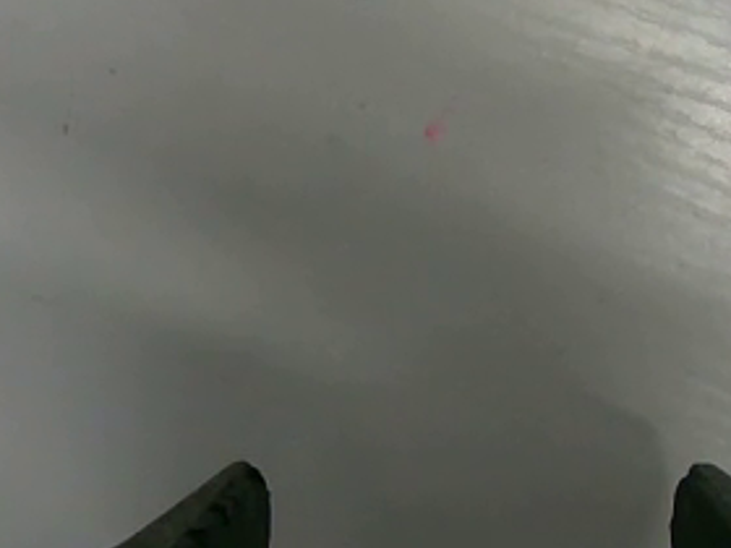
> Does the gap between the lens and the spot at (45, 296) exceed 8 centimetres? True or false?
true
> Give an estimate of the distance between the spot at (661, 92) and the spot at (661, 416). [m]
~0.049 metres
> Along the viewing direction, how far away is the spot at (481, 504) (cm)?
~16.2 centimetres
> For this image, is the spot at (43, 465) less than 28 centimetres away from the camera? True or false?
true
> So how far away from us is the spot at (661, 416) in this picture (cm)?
~15.4 centimetres
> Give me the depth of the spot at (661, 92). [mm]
~149 millimetres
